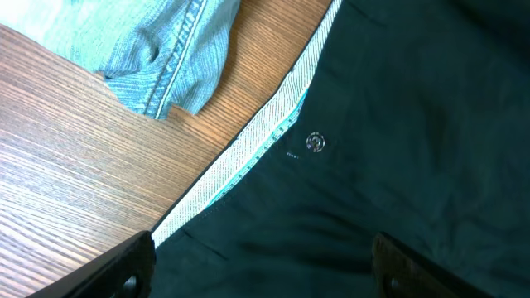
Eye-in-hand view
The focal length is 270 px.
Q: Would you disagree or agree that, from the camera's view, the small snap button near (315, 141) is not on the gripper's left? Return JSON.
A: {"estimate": "agree"}
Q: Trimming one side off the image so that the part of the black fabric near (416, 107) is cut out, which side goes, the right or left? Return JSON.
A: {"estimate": "right"}
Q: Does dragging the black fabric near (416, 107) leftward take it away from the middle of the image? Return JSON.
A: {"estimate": "no"}
